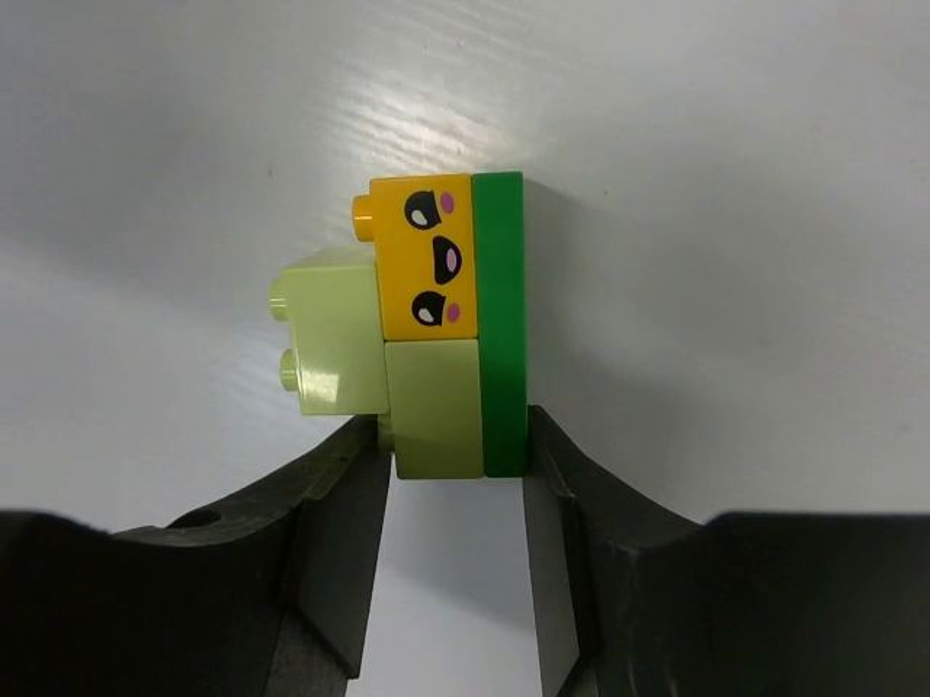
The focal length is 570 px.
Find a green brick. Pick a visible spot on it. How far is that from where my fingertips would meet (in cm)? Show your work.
Where the fingertips would meet: at (455, 417), depth ≈ 14.9 cm
Green brick: at (496, 192), depth ≈ 10.6 cm
Forward = object depth − fingertip depth = 10.6 − 14.9 = -4.3 cm
Right of the fingertips ≈ 0.9 cm
Down from the fingertips ≈ -4.7 cm
Total distance = √(forward² + right² + down²) = √((-4.3)² + 0.9² + (-4.7)²) = 6.4 cm
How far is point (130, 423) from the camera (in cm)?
17.0
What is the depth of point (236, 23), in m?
0.139
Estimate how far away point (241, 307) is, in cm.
15.8
